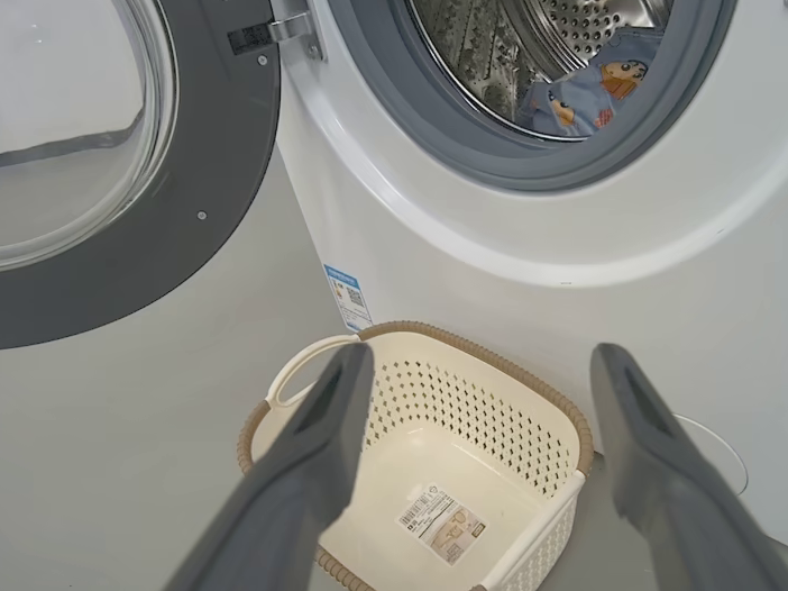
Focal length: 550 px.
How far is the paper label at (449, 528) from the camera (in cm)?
52.0
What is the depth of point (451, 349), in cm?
53.5
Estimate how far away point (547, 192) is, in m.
0.412
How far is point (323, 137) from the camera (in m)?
0.517
